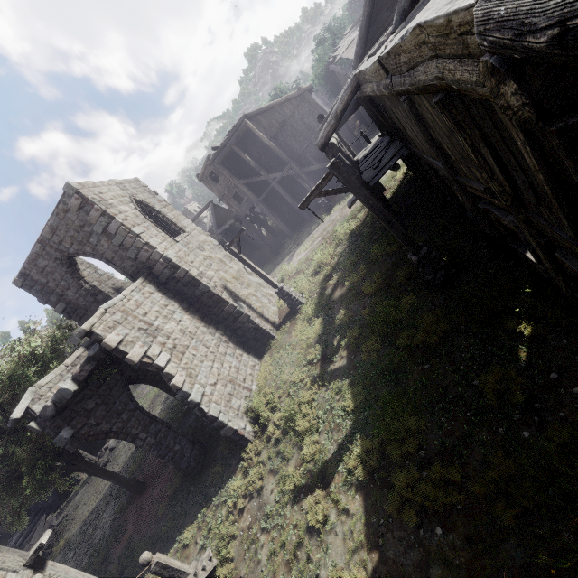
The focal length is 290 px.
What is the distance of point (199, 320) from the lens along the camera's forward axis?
539 inches

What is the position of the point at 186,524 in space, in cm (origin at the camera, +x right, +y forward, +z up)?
(-361, 1016, -827)

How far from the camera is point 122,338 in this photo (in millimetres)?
9750

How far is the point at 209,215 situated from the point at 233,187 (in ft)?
84.7

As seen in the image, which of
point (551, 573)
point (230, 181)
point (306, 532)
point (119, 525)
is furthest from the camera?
point (230, 181)

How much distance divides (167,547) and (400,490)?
9264mm

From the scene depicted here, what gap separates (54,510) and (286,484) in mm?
27127

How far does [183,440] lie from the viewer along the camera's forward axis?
1232 centimetres

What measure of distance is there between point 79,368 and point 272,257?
2225 centimetres

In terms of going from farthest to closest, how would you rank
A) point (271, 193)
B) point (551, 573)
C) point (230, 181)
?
point (271, 193) > point (230, 181) > point (551, 573)

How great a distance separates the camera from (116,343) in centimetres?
939

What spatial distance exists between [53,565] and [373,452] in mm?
8984

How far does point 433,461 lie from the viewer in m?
5.63

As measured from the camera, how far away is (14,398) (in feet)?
37.9

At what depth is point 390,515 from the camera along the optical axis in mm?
5605

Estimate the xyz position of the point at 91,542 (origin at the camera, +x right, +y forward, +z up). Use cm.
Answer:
(-1012, 1482, -1299)

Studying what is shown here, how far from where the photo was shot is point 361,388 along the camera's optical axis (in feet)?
27.9

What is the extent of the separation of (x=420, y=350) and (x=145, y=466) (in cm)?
1668

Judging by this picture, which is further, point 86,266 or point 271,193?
point 271,193

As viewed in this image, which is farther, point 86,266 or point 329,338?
point 86,266

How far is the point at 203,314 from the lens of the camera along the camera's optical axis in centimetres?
1427

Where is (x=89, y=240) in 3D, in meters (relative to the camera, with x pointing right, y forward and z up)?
(-8.93, 12.96, 2.17)

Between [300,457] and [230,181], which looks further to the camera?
[230,181]
